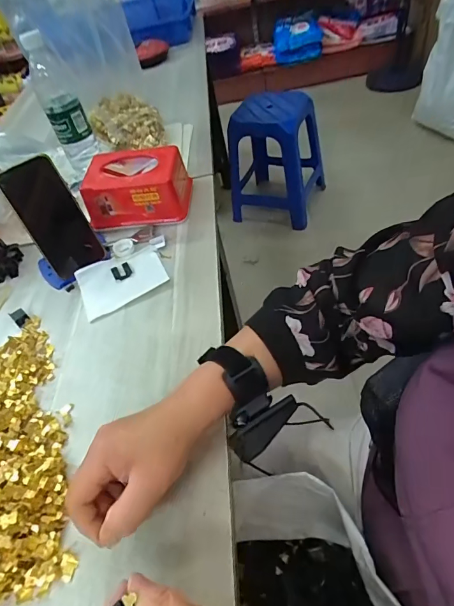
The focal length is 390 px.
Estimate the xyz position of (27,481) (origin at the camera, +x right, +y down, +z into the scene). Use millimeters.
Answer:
(-179, 161, 350)

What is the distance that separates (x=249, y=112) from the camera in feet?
4.865

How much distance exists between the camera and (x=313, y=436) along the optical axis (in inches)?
20.47

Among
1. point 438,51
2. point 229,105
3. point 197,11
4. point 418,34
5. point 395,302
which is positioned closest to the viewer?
point 395,302

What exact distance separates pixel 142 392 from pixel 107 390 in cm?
4.3

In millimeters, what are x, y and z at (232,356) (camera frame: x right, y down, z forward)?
(5, 47, 344)

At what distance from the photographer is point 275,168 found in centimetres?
182.7

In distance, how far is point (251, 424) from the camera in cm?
33.9

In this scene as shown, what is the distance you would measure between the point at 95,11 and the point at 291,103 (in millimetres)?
946

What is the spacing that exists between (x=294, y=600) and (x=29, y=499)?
0.327 metres

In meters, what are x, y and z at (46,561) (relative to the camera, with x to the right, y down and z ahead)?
(-0.149, 0.214, 0.321)

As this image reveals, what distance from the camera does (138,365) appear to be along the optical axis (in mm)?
440

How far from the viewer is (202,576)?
11.75 inches

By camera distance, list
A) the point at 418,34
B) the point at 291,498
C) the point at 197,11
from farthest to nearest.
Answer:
the point at 197,11, the point at 418,34, the point at 291,498

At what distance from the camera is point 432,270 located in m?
0.263

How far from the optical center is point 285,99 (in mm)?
1493

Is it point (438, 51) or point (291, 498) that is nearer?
point (291, 498)

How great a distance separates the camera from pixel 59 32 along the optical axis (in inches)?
25.96

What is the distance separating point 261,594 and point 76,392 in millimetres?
329

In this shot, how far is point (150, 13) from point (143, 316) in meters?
1.331

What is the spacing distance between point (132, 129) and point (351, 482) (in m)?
0.720

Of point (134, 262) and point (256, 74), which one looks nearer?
point (134, 262)

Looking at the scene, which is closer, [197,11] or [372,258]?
[372,258]
